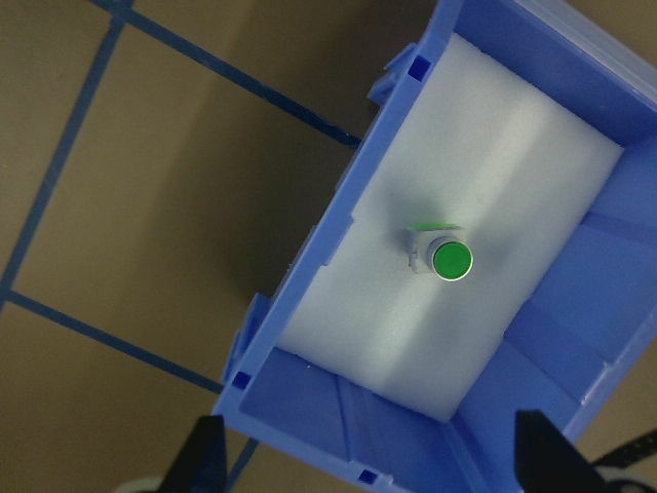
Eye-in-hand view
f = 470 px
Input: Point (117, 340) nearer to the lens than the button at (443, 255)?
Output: No.
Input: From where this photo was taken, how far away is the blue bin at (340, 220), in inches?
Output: Looks like 10.5 inches.
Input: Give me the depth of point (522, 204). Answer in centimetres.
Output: Estimated at 39.0 centimetres.
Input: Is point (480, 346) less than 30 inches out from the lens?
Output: Yes.
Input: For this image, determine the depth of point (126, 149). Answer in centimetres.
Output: I'd estimate 36.9 centimetres.
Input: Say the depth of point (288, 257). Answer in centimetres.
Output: Depth: 39.5 centimetres.
